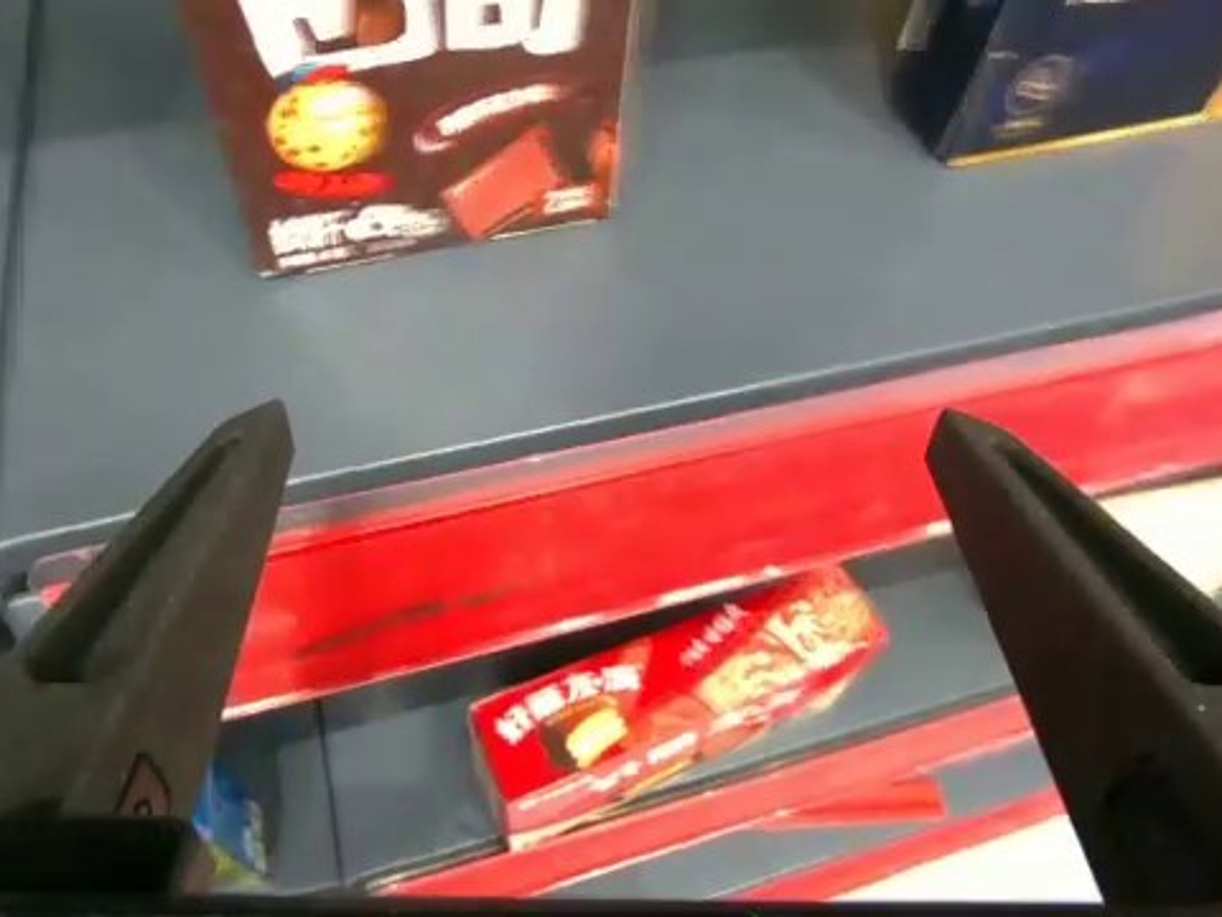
**Question:** Need depth of the red snack pack from the camera. Don't use digits.
**Answer:** forty-six centimetres

**Question:** What's the span of the red snack pack along its longest direction? Don't use digits.
**Answer:** twenty-four centimetres

